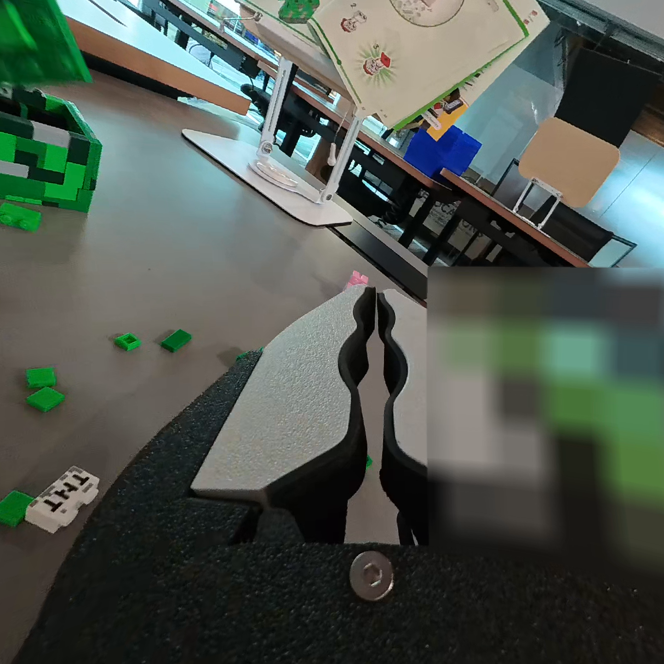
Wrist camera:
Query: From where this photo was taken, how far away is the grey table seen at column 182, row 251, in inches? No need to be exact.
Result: 11 in
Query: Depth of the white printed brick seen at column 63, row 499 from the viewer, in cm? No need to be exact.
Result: 13 cm
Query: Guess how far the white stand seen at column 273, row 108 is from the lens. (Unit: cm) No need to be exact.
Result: 55 cm
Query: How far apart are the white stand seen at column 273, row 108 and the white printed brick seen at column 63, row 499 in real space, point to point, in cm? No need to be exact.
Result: 56 cm
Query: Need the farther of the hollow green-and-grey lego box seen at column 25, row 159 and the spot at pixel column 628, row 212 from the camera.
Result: the spot at pixel column 628, row 212
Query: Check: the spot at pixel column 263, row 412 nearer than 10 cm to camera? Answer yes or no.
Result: yes
